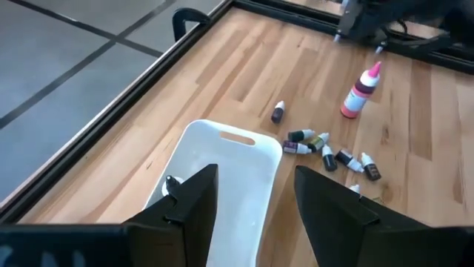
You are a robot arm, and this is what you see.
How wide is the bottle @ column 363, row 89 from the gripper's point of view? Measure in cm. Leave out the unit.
3.2
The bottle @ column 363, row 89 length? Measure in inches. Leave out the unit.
4.5
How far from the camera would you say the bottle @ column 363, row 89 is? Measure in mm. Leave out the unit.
418
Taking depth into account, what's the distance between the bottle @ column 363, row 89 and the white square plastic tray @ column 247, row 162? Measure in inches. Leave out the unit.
9.4
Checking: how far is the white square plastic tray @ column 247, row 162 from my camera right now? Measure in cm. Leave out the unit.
39.4
